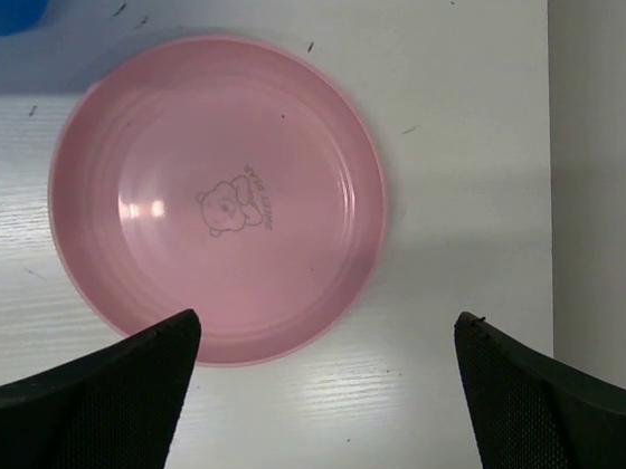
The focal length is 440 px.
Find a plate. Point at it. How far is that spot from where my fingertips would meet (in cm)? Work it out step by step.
Where the fingertips would meet: at (325, 321), depth ≈ 14.9 cm
Plate: at (217, 183), depth ≈ 28.5 cm
Ahead = object depth - fingertip depth = 28.5 - 14.9 = 13.6 cm
Right of the fingertips ≈ -7.6 cm
Down from the fingertips ≈ -7.2 cm
Straight-line distance = √(ahead² + right² + down²) = √(13.6² + (-7.6)² + (-7.2)²) = 17.2 cm
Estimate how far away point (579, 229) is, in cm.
33.9
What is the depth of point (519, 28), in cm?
31.5
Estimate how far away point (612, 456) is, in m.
0.062
